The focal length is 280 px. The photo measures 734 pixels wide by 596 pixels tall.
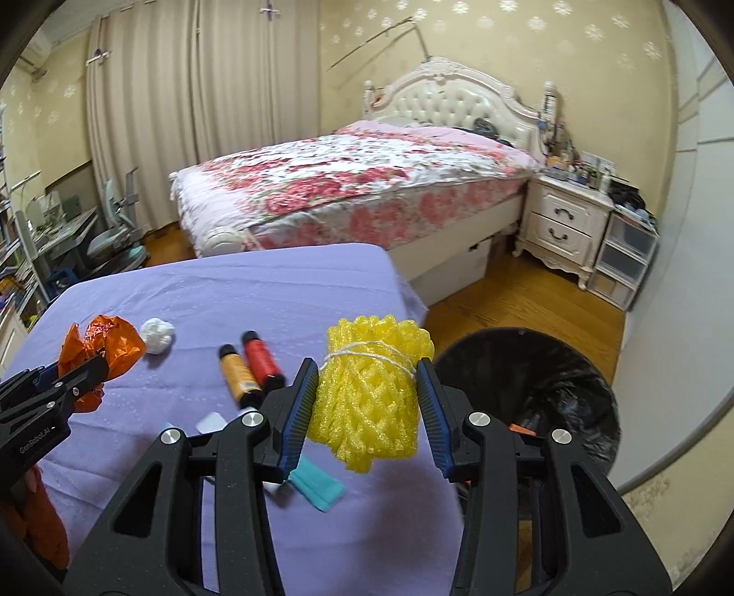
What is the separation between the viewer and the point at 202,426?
7.25 inches

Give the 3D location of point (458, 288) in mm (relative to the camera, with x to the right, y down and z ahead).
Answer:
(453, -40, 1368)

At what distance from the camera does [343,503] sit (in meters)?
0.147

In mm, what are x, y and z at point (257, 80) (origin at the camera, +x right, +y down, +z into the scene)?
(-1116, -2173, 2070)

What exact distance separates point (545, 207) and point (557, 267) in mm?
370

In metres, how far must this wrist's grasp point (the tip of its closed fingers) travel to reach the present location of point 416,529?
0.112

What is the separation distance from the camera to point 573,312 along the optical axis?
1.212 metres

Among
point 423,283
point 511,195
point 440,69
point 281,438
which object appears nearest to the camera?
point 281,438

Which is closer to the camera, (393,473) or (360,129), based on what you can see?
(393,473)

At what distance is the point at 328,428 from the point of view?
0.312ft

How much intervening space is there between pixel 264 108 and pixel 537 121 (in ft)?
8.236

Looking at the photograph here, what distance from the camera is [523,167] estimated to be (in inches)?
47.51

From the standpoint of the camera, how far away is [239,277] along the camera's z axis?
0.368 meters

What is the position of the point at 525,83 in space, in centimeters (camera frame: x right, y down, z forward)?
(111.0, -150.2, 133.8)

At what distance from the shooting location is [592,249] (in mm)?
1214

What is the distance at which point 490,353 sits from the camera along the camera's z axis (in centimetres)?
37.8

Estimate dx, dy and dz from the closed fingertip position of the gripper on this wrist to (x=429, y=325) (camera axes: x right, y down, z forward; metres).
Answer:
(0.264, 0.092, 1.074)

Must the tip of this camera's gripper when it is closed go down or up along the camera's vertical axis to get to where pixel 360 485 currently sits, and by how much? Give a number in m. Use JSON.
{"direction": "down", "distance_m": 0.089}

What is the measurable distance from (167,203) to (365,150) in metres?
2.149

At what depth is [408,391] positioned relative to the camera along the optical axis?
106 mm

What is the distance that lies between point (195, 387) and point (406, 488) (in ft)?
0.667

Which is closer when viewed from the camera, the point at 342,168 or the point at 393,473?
the point at 393,473

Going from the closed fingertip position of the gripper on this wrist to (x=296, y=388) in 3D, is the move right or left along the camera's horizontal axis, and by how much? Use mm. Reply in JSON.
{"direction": "left", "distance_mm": 27}

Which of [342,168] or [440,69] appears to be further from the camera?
[440,69]

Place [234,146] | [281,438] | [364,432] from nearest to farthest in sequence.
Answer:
[281,438] < [364,432] < [234,146]

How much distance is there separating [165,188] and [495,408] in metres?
2.988

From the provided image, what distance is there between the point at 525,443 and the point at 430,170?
0.983 metres
